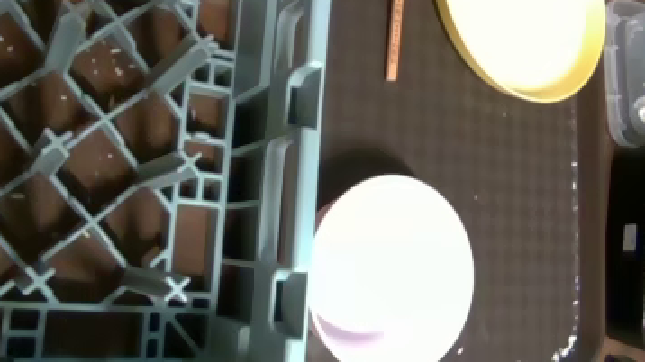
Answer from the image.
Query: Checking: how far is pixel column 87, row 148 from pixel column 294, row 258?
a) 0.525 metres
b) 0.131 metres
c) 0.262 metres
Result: b
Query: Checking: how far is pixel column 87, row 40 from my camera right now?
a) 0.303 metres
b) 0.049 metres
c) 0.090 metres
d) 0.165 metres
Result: a
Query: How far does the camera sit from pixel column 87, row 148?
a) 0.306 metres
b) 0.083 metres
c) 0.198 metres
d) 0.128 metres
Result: a
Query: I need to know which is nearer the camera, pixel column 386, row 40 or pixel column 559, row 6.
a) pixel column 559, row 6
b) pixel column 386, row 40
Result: b
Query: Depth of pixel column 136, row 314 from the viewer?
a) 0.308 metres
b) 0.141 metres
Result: a
